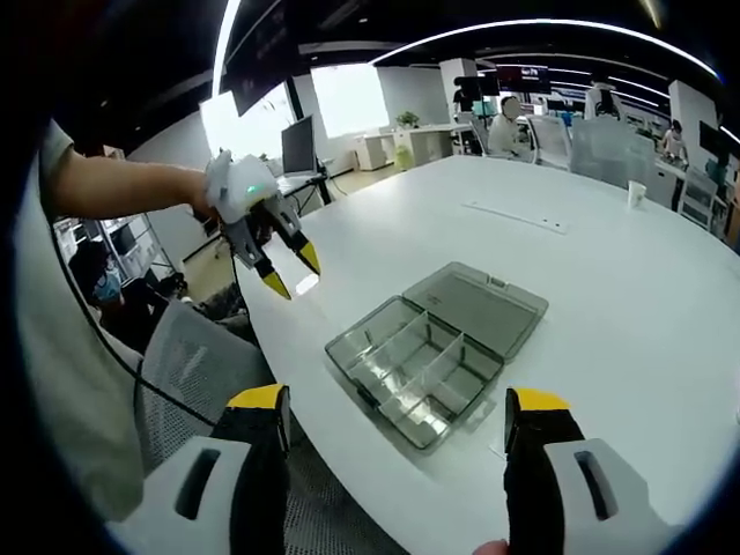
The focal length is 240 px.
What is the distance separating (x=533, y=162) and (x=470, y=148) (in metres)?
2.209

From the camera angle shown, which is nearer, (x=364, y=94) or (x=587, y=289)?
(x=587, y=289)

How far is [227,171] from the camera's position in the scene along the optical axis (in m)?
0.192

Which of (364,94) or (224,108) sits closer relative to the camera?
(224,108)

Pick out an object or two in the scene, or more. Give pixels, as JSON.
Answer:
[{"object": "clear compartment box", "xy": [419, 368]}]

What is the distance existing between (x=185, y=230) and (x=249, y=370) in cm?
465.3

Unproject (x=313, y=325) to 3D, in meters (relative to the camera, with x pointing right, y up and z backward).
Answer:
(-0.118, -0.069, -0.367)

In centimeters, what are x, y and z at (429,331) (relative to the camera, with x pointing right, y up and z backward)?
(4.9, -6.1, -29.1)

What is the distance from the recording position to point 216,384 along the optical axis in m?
0.218

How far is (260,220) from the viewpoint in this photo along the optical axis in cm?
29.3

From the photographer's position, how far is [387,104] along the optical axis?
434.6 centimetres

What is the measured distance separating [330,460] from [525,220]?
57.9cm

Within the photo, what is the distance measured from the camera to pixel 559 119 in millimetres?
1064

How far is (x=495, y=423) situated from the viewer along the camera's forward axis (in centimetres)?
19.7

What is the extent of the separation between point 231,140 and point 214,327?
14.461 ft

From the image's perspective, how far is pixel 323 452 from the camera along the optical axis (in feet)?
0.675

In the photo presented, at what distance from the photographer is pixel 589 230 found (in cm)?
41.1

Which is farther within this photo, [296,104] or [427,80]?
[427,80]
